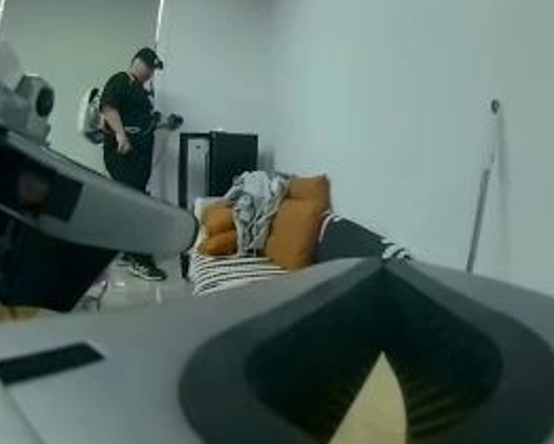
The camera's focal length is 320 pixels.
Distance of the spot at (481,94) from the lens?
=> Looks like 2.1 ft.
In the actual world, the spot at (407,216) is how far from the spot at (288,144)?
=> My estimate is 4.7 ft.
Seen from the camera, which is farther off, the spot at (316,58) or the spot at (233,39)?
=> The spot at (233,39).
What's the 3D distance the spot at (233,39) to the spot at (233,119)?
=> It's about 2.6 ft.
Find the depth of the spot at (426,68).
=> About 2.7 ft from the camera.
The spot at (481,94) to the spot at (316,58), how far?
=> roughly 4.2 ft
Who is nearer to the camera, the spot at (407,216) or the spot at (233,119)?
=> The nearer one is the spot at (407,216).
Would the spot at (288,144) be more than 5 ft from the camera in this shot? True or false?
=> true
